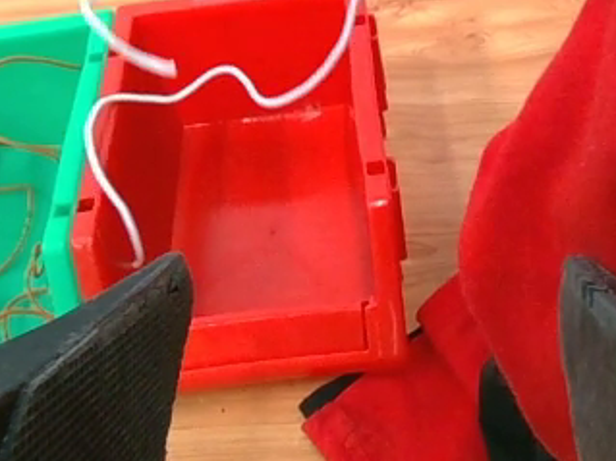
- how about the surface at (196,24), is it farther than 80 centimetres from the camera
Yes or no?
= no
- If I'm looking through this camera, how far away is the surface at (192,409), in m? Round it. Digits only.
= 0.36
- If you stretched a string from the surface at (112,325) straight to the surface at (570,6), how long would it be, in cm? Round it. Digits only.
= 42
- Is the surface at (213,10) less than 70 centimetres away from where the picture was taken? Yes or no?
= yes
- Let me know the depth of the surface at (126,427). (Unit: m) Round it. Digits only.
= 0.12
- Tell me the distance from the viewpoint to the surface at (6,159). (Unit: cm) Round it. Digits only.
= 46
